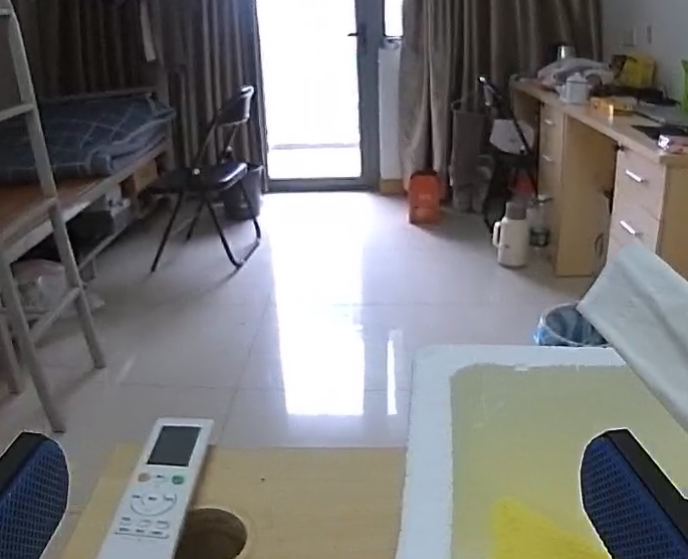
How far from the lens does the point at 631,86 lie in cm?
246.4

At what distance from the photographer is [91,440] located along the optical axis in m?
1.59

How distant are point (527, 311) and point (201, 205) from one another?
6.015 feet

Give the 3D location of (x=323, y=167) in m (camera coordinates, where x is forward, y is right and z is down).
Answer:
(3.779, -0.122, -0.689)

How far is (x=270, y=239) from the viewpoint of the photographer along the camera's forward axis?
3018mm

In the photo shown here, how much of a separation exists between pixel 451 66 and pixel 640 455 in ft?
11.18

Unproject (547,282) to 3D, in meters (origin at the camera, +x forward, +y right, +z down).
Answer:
(2.506, 0.856, 0.015)

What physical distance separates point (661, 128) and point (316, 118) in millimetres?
2311

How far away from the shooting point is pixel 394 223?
319.0cm

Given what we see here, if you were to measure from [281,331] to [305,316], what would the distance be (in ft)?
0.46

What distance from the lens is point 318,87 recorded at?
359.8cm

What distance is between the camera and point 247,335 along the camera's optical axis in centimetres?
216.5

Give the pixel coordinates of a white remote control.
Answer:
[152, 516]

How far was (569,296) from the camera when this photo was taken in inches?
93.32

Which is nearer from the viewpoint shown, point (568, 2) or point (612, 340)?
point (612, 340)

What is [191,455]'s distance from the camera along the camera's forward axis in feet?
1.44

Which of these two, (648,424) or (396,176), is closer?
(648,424)

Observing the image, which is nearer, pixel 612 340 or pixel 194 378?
pixel 612 340

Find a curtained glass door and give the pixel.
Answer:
[323,19]
